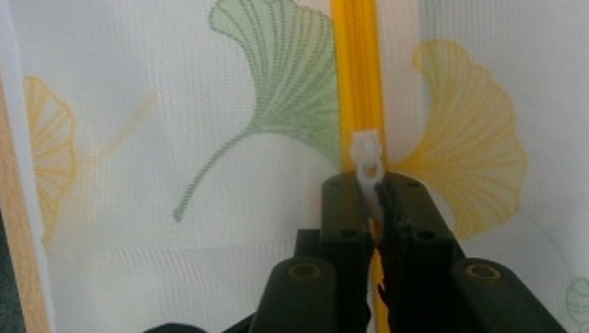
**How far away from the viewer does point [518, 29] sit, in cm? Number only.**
11.9

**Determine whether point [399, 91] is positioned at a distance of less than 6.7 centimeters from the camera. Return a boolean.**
false

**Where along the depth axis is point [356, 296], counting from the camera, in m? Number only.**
0.077

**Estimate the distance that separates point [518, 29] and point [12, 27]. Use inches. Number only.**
5.6

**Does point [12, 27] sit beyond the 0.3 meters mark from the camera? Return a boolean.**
false

